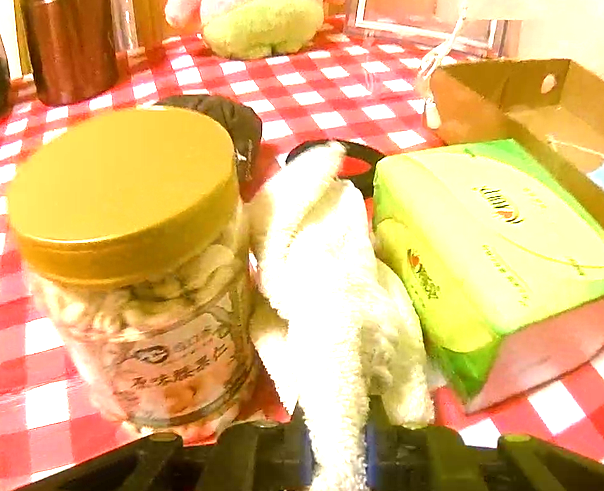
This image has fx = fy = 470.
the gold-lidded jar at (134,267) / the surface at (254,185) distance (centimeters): 23
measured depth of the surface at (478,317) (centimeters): 19
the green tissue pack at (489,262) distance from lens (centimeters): 20
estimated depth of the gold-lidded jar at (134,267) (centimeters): 15
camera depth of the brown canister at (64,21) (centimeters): 45
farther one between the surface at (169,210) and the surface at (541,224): surface at (541,224)
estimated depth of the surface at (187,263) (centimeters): 16
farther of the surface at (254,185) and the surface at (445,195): surface at (254,185)
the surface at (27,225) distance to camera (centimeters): 14
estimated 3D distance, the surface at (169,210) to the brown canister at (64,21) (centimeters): 46
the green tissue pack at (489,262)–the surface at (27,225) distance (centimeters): 18
